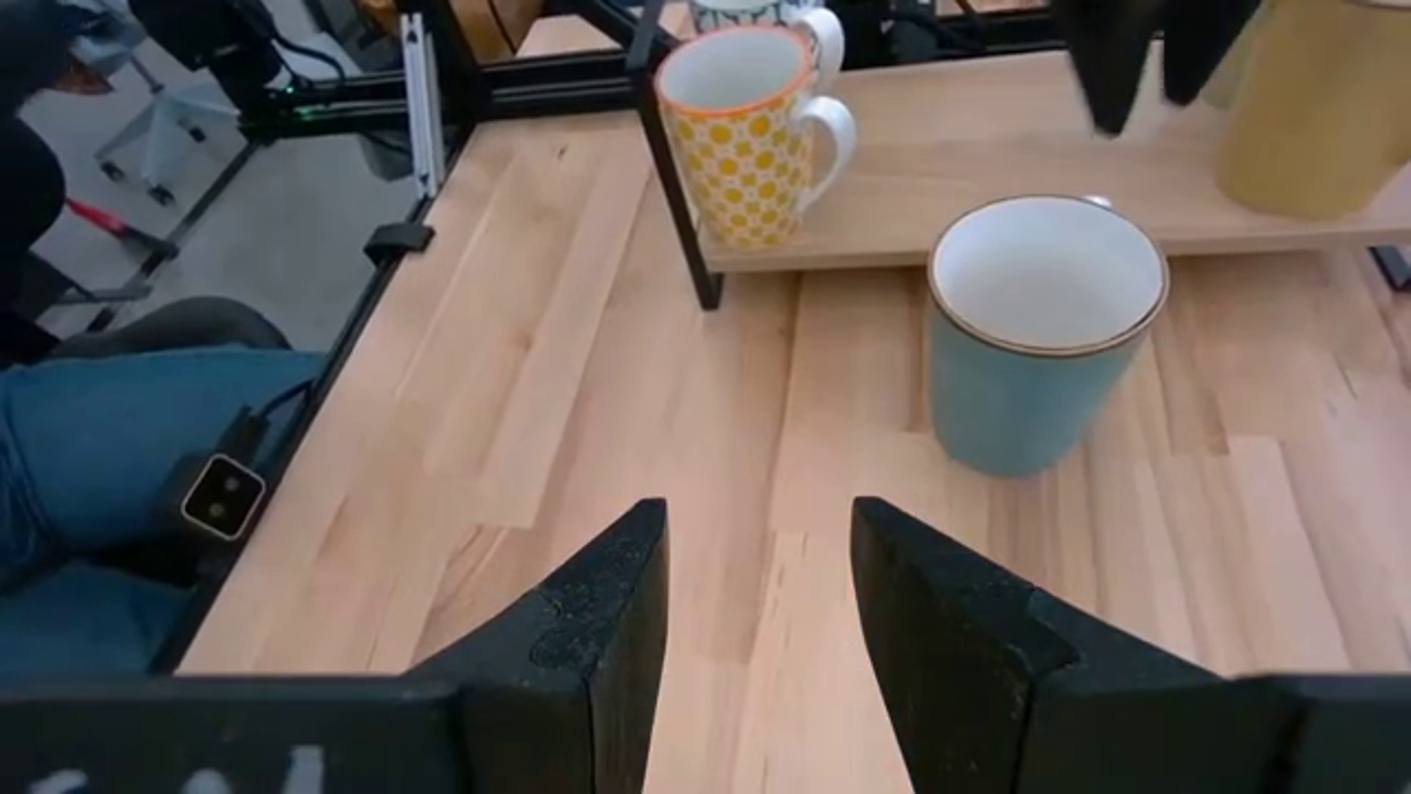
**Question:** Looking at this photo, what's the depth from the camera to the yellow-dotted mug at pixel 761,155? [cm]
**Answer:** I'd say 38.2cm.

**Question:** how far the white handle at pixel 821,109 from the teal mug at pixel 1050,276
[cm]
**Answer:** About 14.4cm apart.

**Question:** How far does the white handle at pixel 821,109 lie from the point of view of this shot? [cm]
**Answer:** Somewhere near 36.7cm.

